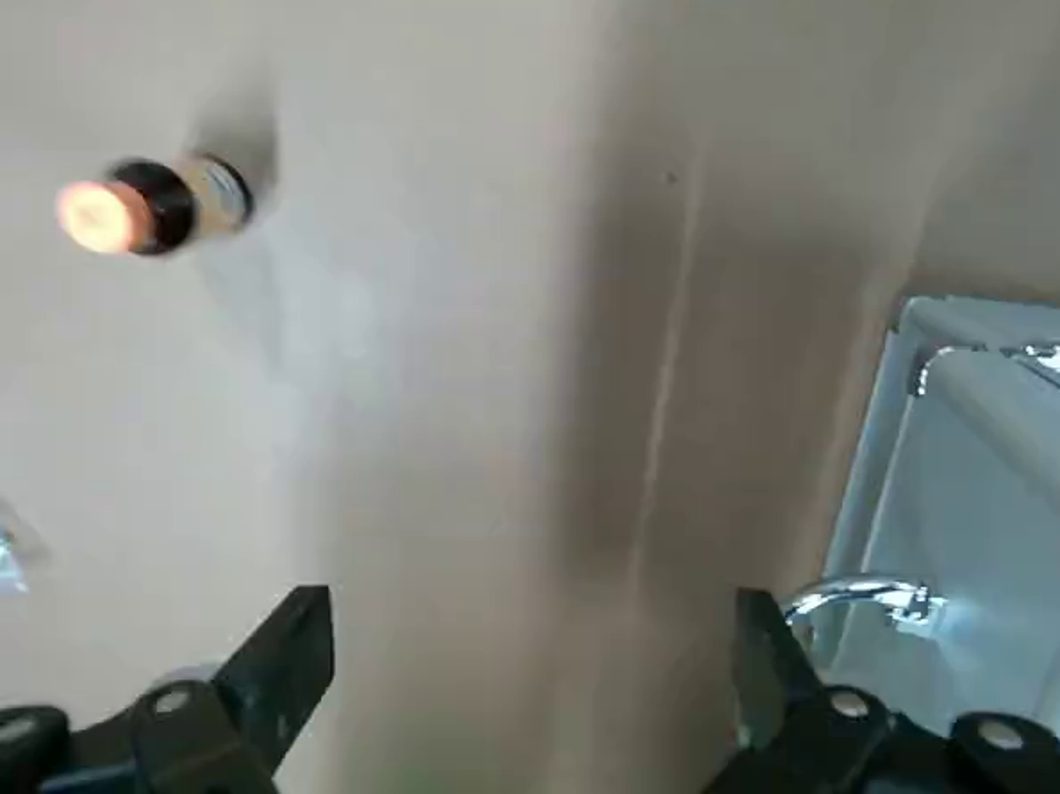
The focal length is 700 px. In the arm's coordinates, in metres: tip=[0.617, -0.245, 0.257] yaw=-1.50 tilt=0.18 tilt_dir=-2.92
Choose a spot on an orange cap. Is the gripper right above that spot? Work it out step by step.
Orange cap: at (109, 218)
Where the gripper would land: (554, 327)
Gap right in the image ≈ -0.184 m
Gap up in the image ≈ 0.072 m
Image right, in the arm's axes = (cos(yaw), sin(yaw)) = (cos(-1.50), sin(-1.50)) = (0.071, -0.997)
Image up, in the arm's axes = (-sin(yaw), cos(yaw)) = (0.997, 0.071)
Move = gap right · image right + gap up · image up = -0.184 · (0.071, -0.997) + 0.072 · (0.997, 0.071) = (0.059, 0.189) m
Goal = tip + move = (0.617, -0.245) + (0.059, 0.189) = (0.676, -0.056) m
Length of the move = √(0.059² + 0.189²) = 0.198 m
Lined up (within 0.02 m)? 0.198 ≥ 0.02, so no
